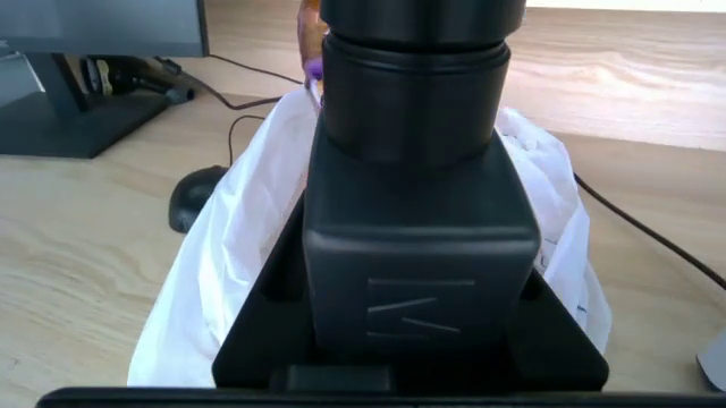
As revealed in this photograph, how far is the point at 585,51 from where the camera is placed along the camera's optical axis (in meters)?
0.442

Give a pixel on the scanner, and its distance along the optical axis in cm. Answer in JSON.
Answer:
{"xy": [414, 227], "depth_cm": 5.7}

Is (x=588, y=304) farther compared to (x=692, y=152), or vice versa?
(x=692, y=152)

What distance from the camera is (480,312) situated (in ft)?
0.214

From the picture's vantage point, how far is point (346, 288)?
0.062m

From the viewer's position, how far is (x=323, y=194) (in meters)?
0.062

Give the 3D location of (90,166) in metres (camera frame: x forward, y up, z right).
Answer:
(0.454, 0.050, -0.328)

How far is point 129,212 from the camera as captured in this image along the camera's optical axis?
14.74 inches

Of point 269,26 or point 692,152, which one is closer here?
point 692,152

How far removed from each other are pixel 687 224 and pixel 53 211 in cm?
61.0

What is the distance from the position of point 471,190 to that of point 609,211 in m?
0.366

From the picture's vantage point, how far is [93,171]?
0.443m

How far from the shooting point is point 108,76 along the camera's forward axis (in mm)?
606

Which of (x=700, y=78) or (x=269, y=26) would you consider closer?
(x=700, y=78)

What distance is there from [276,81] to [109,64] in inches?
10.73

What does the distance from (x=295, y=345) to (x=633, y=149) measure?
0.530m

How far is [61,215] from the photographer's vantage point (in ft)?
1.217

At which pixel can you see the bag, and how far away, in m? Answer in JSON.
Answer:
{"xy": [228, 295], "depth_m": 0.215}

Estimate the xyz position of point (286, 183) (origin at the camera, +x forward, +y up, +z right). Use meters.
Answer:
(0.305, 0.019, -0.060)
